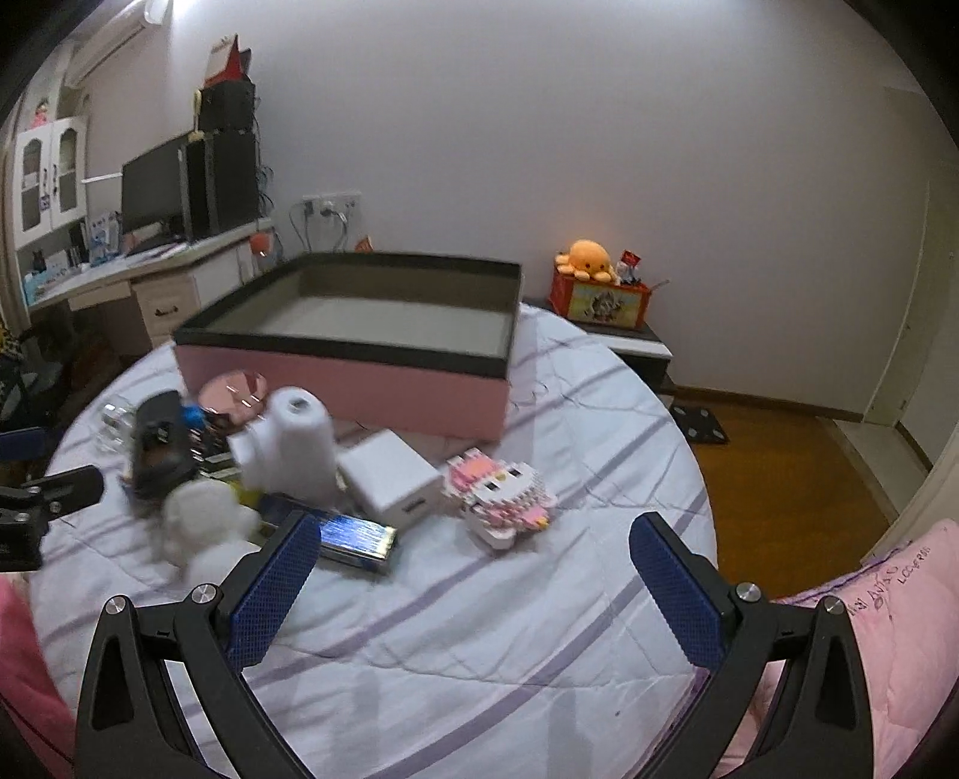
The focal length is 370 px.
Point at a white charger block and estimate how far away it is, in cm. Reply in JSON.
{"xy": [394, 485], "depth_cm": 17.1}
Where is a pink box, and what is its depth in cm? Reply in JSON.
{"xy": [298, 320], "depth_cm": 35.9}
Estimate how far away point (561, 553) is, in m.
0.16
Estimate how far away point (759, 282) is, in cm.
121.2
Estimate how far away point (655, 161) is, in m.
0.99
